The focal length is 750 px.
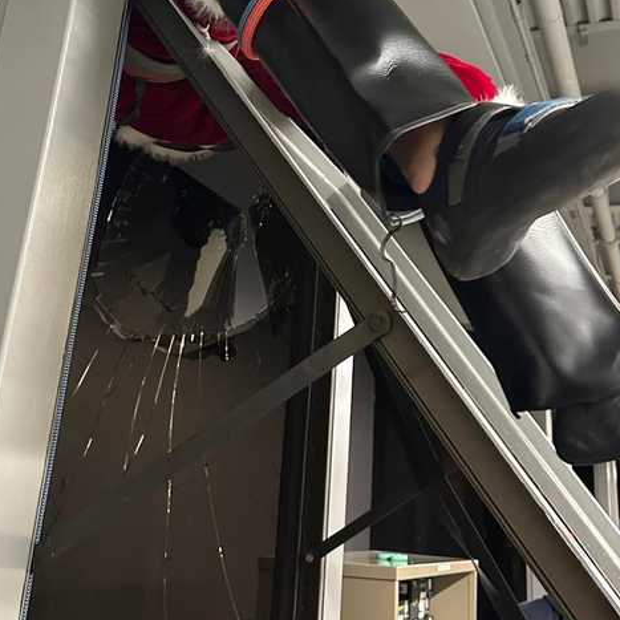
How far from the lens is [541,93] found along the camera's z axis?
7.62 feet

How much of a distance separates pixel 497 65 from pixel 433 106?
4.47 ft

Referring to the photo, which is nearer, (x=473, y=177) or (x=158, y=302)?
(x=473, y=177)

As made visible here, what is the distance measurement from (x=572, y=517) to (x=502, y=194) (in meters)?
0.26

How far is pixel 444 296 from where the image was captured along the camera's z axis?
0.92 m

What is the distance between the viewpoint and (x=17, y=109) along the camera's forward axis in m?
0.76

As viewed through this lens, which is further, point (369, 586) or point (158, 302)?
point (369, 586)

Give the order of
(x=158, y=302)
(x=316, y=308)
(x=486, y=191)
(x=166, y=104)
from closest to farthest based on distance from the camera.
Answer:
(x=486, y=191)
(x=166, y=104)
(x=158, y=302)
(x=316, y=308)

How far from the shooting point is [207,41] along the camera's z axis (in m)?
0.80

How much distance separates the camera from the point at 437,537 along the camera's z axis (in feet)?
10.7

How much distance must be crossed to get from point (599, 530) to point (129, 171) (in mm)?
900

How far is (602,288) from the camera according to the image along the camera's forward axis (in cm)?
72

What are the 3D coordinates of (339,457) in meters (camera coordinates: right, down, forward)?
(0.06, 0.29, 1.51)

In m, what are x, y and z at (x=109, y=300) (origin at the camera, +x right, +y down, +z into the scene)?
(-0.31, -0.01, 1.16)

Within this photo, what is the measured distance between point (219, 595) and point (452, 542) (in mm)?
2122

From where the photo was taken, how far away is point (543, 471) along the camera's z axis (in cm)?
63

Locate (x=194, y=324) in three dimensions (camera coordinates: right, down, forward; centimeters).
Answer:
(-20, 3, 131)

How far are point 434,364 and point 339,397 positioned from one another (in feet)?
2.95

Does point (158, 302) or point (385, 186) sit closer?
point (385, 186)

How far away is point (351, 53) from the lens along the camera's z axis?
0.66 m

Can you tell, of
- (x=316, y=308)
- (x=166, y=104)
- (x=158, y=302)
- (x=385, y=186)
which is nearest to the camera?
(x=385, y=186)

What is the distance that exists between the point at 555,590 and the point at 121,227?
86cm

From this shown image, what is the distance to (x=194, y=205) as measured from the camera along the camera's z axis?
1.34m
